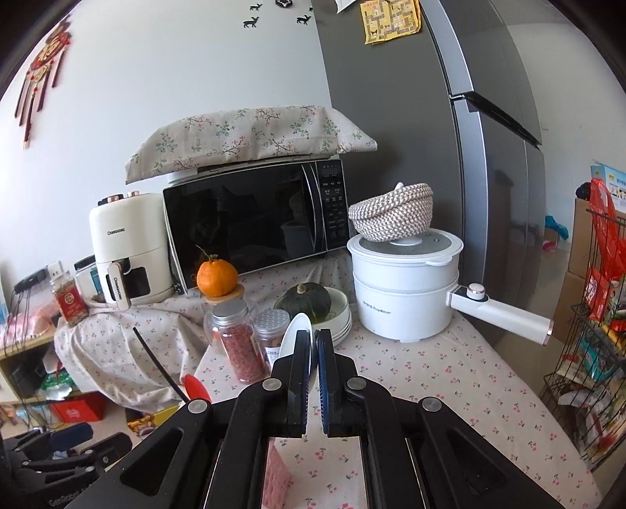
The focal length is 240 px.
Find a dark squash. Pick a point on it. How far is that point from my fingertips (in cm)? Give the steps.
Where the fingertips would meet: pixel (316, 341), depth ~ 12.9 cm
Dark squash: pixel (309, 299), depth ~ 44.9 cm
Forward = object depth - fingertip depth = 44.9 - 12.9 = 32.0 cm
Right of the fingertips ~ -1.1 cm
Down from the fingertips ~ 0.9 cm
Total distance = sqrt(forward**2 + right**2 + down**2) = sqrt(32.0**2 + (-1.1)**2 + 0.9**2) = 32.0 cm
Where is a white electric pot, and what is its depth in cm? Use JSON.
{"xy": [407, 287], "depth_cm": 38.0}
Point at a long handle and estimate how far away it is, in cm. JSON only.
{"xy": [470, 301], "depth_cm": 34.7}
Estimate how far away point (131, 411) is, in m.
0.48
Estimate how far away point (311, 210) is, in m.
0.58
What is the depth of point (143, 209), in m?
0.47
